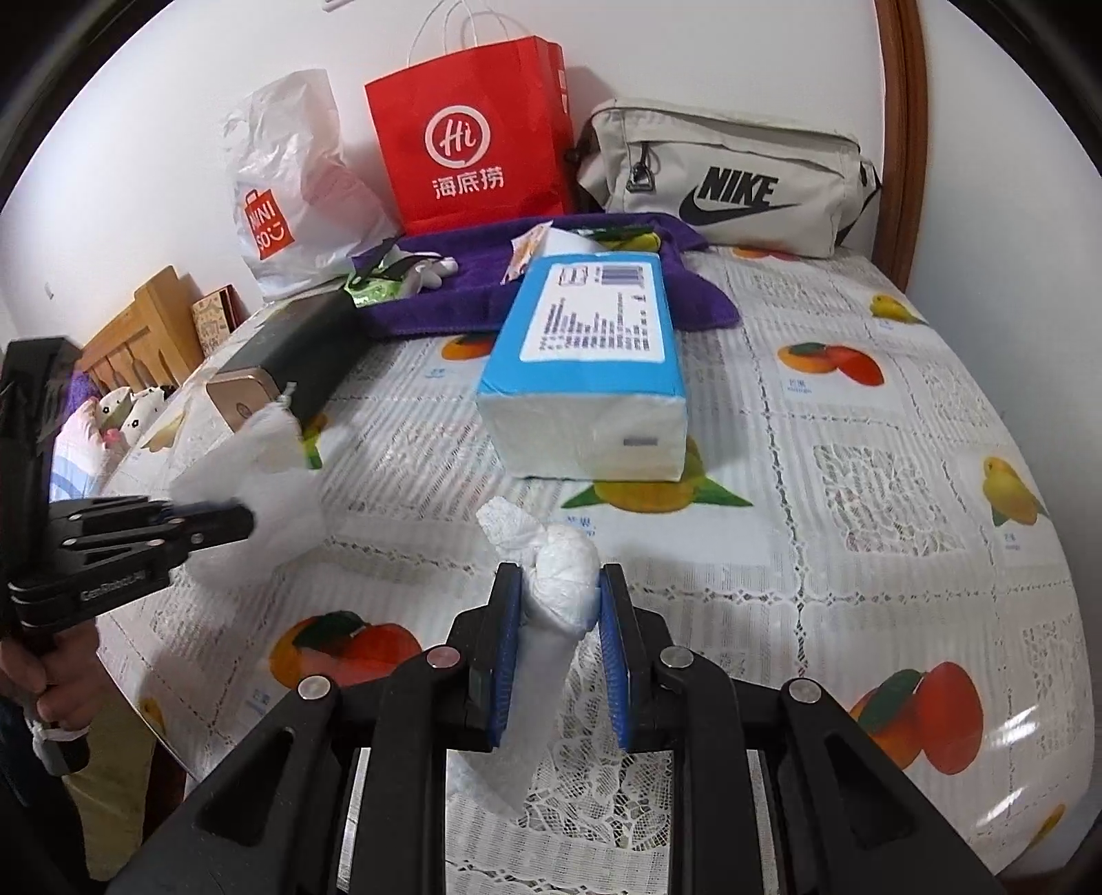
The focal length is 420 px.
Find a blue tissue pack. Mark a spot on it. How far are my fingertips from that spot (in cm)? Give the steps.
Where the fingertips would meet: at (563, 584), depth ~ 12.9 cm
Blue tissue pack: at (593, 359), depth ~ 17.9 cm
Ahead = object depth - fingertip depth = 17.9 - 12.9 = 5.0 cm
Right of the fingertips ~ 1.3 cm
Down from the fingertips ~ -8.4 cm
Distance = sqrt(ahead**2 + right**2 + down**2) = sqrt(5.0**2 + 1.3**2 + (-8.4)**2) = 9.9 cm
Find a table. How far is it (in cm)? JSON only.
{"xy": [861, 441], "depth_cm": 20.1}
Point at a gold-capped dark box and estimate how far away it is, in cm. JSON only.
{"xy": [290, 365], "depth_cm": 24.5}
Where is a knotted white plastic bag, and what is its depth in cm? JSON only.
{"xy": [562, 572], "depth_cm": 11.2}
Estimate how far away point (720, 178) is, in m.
0.362
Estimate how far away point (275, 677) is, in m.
0.146
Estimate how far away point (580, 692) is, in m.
0.141
